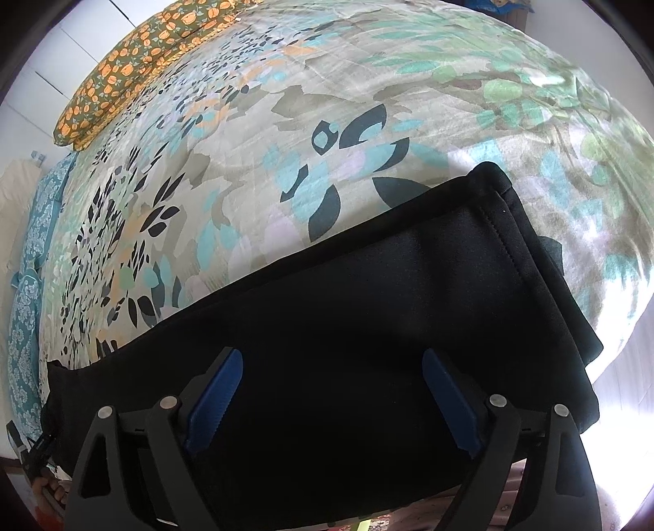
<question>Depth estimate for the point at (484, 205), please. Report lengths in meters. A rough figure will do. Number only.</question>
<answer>0.11</answer>
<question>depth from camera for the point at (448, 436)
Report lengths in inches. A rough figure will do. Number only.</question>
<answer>4</answer>
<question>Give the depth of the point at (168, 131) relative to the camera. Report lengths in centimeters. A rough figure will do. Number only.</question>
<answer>29</answer>
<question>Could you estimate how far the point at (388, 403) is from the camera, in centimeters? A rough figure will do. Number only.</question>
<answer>11</answer>
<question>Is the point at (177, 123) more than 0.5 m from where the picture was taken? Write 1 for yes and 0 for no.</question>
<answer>0</answer>
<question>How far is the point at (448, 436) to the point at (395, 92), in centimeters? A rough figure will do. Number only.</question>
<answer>25</answer>
